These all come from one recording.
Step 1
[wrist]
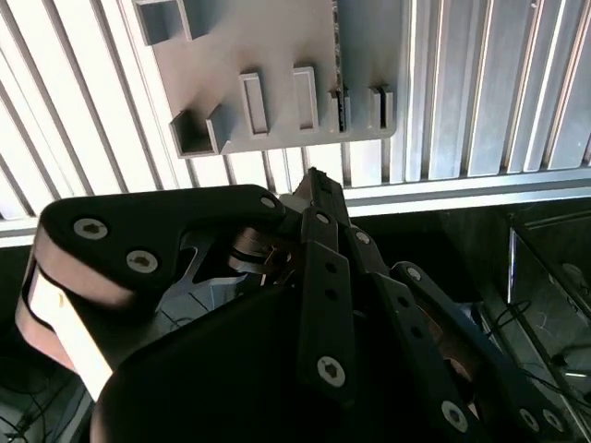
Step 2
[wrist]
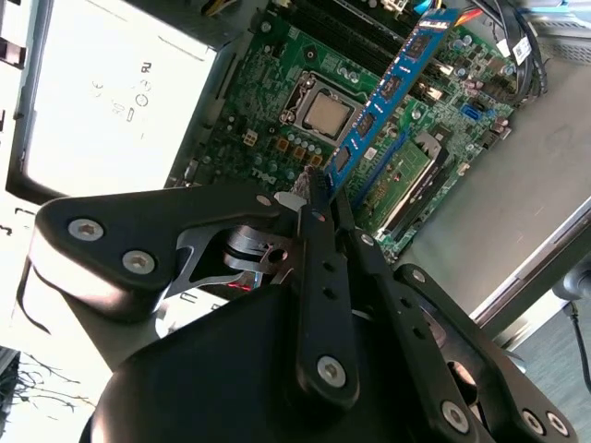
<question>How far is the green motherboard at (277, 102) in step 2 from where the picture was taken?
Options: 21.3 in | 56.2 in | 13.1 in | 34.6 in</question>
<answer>13.1 in</answer>
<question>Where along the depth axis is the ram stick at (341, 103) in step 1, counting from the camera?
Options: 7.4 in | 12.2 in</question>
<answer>12.2 in</answer>
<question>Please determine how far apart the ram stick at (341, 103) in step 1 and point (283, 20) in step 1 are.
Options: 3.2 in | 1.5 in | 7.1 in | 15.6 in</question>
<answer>3.2 in</answer>
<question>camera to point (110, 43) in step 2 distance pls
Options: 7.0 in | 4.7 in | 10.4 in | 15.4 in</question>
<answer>7.0 in</answer>
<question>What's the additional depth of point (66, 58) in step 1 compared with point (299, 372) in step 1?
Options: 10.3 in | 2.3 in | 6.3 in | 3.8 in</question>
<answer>10.3 in</answer>
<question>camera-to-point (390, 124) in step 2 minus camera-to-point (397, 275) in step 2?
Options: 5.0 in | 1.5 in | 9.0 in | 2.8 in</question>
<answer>9.0 in</answer>
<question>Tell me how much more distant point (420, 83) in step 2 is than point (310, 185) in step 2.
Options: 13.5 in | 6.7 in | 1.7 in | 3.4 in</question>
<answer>6.7 in</answer>
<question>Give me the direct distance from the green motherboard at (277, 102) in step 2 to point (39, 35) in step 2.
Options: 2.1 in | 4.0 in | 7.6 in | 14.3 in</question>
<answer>7.6 in</answer>
